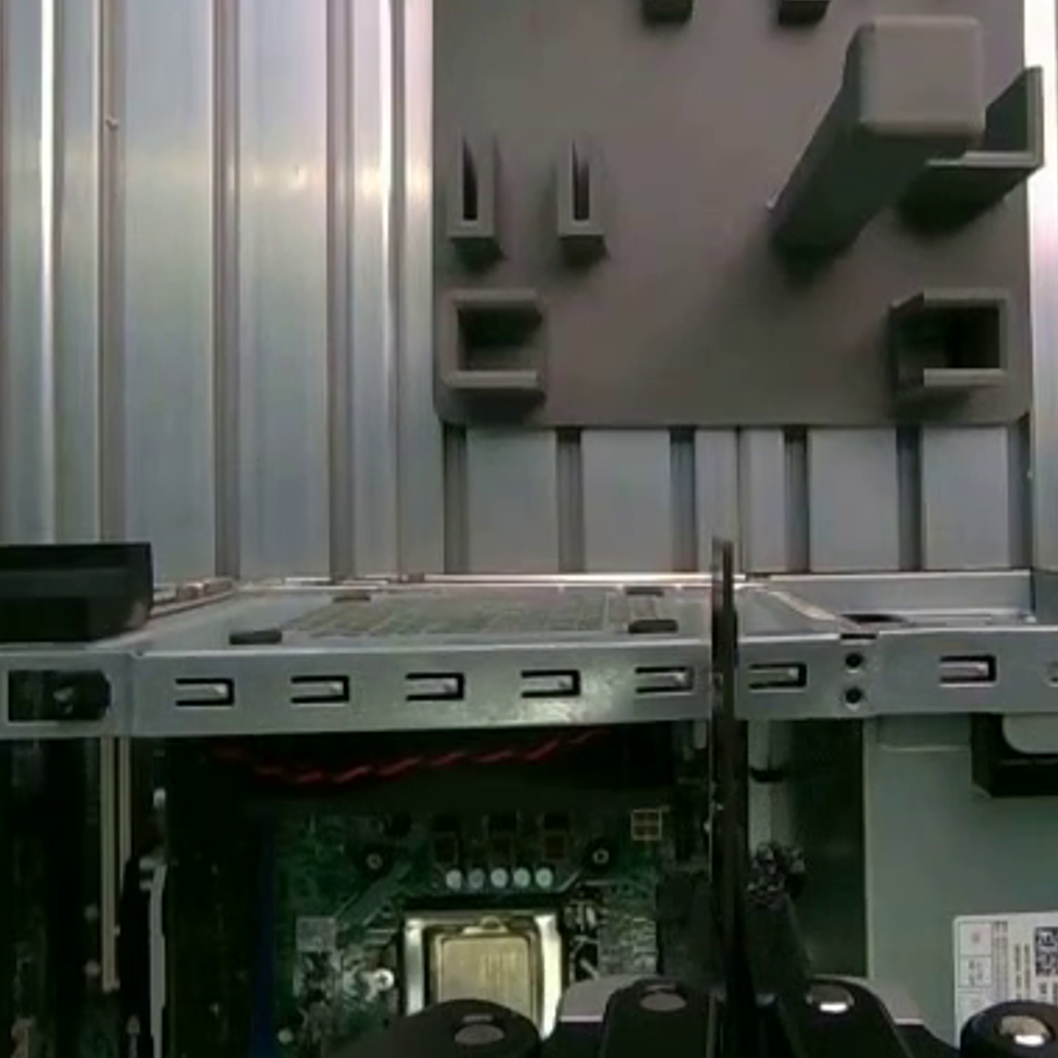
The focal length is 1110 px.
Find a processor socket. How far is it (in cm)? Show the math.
Position in the image: (462, 953)
Opposite edges: (406, 971), (559, 971)
Apparent span = 559 - 406 = 153 px
Physical span ≈ 5.0 cm
Distance from the camera = focal length · physical span / apparent span = 1110 · 5.0 / 153 = 36.3 cm
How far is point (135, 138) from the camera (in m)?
0.379
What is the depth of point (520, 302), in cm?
34.0
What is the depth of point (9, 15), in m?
0.378
